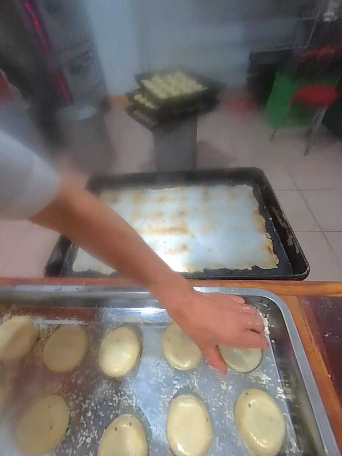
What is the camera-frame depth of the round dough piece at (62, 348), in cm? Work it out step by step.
Opposite edges: (65, 325), (65, 372)
True span across the line of sight ≈ 7.3 cm
Span in pixels = 372 − 325 = 47 px
Focal length ≈ 190 px
Depth = focal length × true span ÷ span in pixels = 190 × 7.3 ÷ 47 = 29.5 cm
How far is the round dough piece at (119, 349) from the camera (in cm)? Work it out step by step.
Opposite edges: (119, 326), (119, 378)
True span across the line of sight ≈ 7.7 cm
Span in pixels = 378 − 326 = 52 px
Depth = focal length × true span ÷ span in pixels = 190 × 7.7 ÷ 52 = 28.1 cm
